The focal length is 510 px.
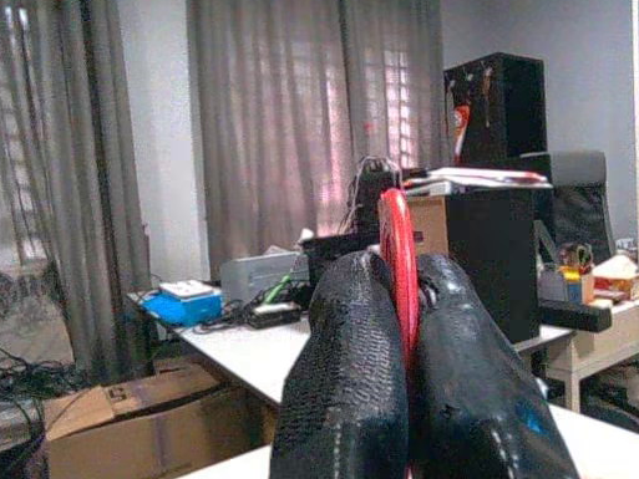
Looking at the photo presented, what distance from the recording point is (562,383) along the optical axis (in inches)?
41.85

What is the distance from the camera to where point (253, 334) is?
1.244 m

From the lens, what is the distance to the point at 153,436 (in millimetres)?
1205

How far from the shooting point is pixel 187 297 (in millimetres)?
1388

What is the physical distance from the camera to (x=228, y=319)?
1.353m

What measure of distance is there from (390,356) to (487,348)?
0.013m

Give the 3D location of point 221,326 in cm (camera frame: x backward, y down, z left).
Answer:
(-132.5, 22.9, 25.6)

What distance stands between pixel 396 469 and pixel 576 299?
3.883 ft

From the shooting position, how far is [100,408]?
124.3cm

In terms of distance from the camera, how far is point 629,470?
535 millimetres

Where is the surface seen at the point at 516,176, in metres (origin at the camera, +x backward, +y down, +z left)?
(-0.934, -0.120, -0.375)

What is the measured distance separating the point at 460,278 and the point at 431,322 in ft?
0.037

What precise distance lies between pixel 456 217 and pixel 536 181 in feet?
0.604

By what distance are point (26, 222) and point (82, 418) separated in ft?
3.179

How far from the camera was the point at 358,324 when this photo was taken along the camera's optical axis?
0.068 metres

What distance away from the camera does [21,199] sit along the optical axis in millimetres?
1860

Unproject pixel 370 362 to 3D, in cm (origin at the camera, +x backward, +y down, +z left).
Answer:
(-6.3, 1.6, -0.6)

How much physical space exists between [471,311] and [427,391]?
1.4 cm
